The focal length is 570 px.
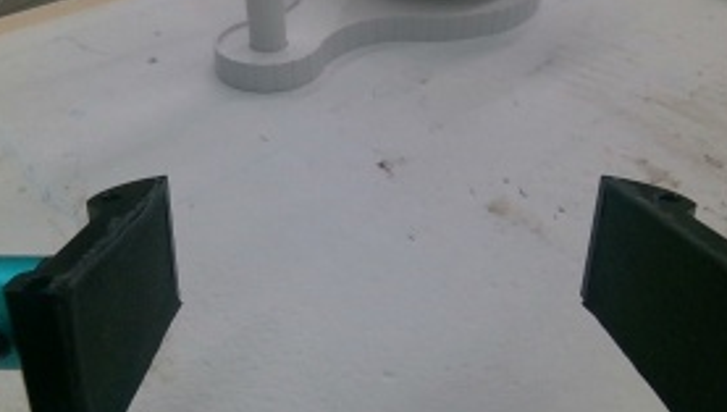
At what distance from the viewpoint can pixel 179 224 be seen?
214 mm

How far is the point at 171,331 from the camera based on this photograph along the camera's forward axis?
177 millimetres

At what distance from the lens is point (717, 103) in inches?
11.68

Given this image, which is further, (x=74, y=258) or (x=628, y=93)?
(x=628, y=93)

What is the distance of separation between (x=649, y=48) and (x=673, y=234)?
0.974ft

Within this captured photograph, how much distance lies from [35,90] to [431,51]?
215 millimetres

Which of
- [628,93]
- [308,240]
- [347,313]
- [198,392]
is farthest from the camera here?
[628,93]

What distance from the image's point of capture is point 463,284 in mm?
199

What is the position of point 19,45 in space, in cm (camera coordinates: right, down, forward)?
(-20.0, -9.3, 31.6)

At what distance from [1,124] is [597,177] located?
27.2cm

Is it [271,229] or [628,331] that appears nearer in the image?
[628,331]

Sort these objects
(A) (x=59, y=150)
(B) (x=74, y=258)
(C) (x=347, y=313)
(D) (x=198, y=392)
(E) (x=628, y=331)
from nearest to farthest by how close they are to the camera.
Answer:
(B) (x=74, y=258), (E) (x=628, y=331), (D) (x=198, y=392), (C) (x=347, y=313), (A) (x=59, y=150)

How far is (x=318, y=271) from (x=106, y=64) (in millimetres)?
191

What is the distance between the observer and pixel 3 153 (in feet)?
0.792

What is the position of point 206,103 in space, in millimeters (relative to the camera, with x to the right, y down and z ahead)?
(-78, -51, 277)

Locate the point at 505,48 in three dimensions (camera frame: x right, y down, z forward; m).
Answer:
(0.082, -0.091, 0.334)

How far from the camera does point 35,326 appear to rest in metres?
0.066

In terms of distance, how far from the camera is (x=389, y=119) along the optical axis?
27.4 cm

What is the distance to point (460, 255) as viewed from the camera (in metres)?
0.209

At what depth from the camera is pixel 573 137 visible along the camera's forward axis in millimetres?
268

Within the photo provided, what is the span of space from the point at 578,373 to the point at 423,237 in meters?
0.070

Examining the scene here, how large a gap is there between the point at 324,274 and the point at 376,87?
0.130 m

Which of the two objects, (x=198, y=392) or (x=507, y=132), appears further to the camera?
(x=507, y=132)
